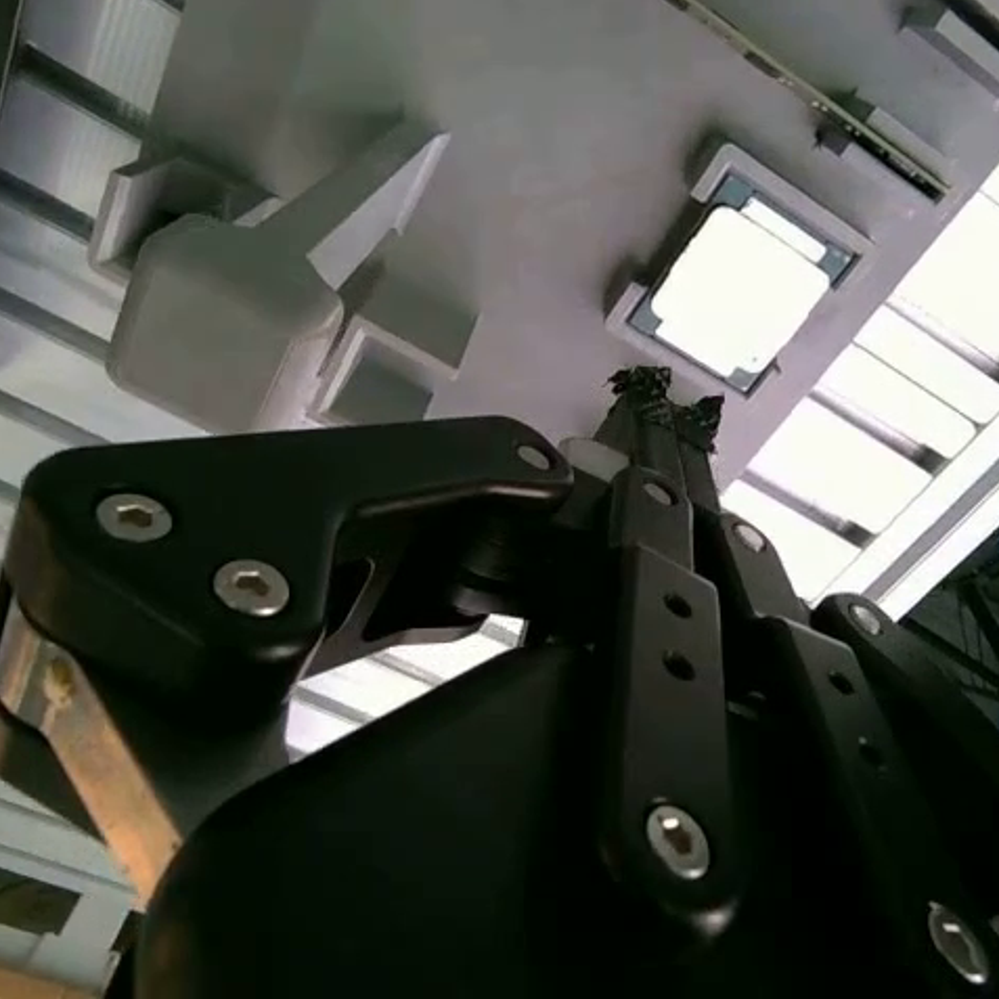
(1) Hey, how wide's the cpu in cm? No need to be exact.
Solution: 4 centimetres
(2) Range to the cpu in cm? No need to be exact.
Solution: 25 centimetres
